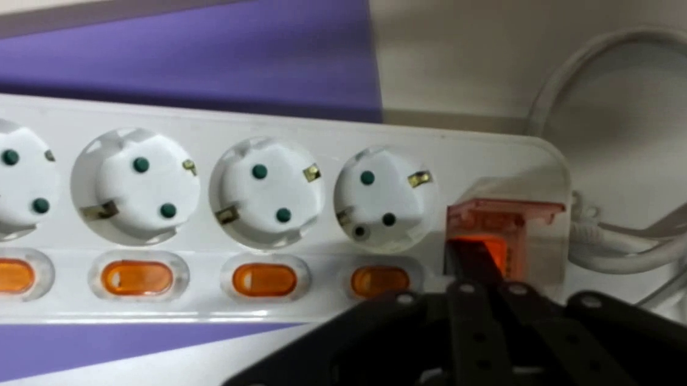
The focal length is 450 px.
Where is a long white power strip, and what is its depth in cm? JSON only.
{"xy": [186, 196], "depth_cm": 16.5}
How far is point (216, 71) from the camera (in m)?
0.19
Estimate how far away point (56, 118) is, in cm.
14.2
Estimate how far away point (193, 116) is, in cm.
14.9
